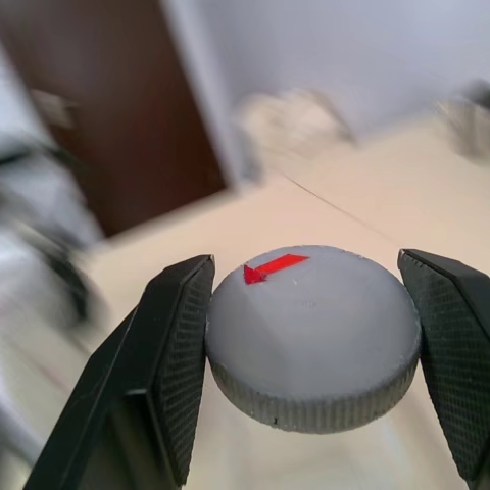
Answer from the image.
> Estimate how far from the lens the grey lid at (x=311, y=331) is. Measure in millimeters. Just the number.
81
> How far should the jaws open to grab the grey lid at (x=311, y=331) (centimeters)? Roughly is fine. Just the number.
4
